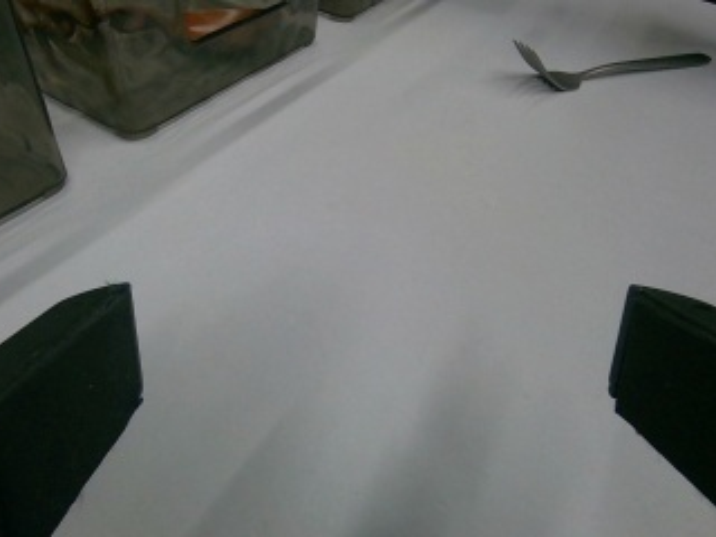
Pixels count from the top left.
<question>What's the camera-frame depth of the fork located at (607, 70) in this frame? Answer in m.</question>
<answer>Around 0.334 metres</answer>
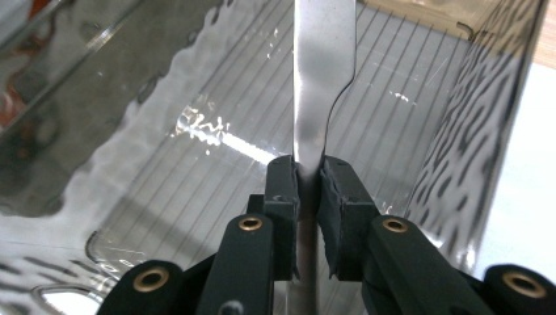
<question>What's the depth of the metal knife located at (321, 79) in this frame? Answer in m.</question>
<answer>Around 0.082 metres</answer>
